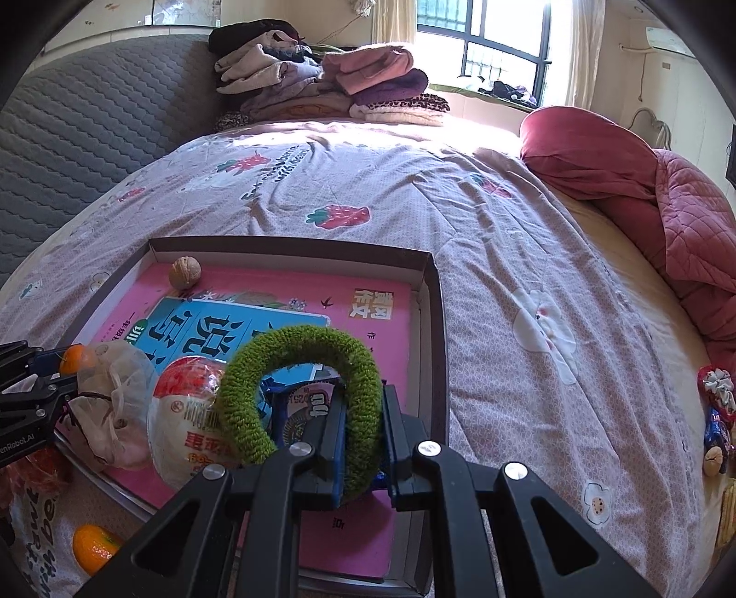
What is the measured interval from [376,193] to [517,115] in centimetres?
265.6

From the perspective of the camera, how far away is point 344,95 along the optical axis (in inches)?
34.00

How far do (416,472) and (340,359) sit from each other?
0.06m

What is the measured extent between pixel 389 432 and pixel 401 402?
0.236 feet

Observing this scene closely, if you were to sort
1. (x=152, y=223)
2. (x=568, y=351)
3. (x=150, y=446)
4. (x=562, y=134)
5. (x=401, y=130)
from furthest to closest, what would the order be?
(x=401, y=130), (x=562, y=134), (x=152, y=223), (x=568, y=351), (x=150, y=446)

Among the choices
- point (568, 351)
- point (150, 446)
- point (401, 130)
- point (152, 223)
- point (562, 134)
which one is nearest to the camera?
point (150, 446)

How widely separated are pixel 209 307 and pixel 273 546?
207 millimetres

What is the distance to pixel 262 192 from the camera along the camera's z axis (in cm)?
35.4

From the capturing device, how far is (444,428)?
121 millimetres

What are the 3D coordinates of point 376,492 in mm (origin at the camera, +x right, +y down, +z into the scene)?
(5, 84, 121)

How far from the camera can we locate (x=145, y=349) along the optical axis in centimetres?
17.6

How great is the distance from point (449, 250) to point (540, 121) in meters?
0.59

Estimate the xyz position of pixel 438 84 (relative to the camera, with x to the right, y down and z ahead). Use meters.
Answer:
(0.659, -2.133, 1.806)

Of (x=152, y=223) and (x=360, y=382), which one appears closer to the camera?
(x=360, y=382)

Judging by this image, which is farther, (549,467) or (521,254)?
(521,254)

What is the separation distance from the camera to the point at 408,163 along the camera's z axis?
1.422ft

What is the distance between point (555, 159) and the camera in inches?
18.46

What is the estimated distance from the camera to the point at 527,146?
53.0cm

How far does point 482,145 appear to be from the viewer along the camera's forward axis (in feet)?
2.10

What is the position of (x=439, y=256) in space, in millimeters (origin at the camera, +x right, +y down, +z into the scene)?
(73, -65, 267)

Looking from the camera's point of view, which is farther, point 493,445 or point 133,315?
point 133,315

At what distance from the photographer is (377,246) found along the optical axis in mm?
225

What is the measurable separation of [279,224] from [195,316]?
156mm
